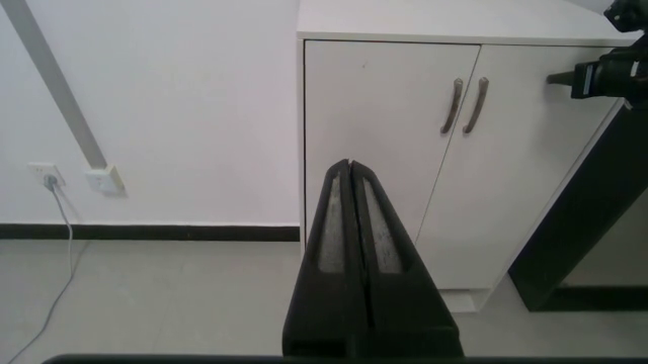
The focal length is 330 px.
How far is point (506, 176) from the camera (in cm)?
61.5
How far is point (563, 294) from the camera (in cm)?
91.0
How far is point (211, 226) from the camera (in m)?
1.076
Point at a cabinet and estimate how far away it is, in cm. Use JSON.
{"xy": [385, 120], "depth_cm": 51.8}
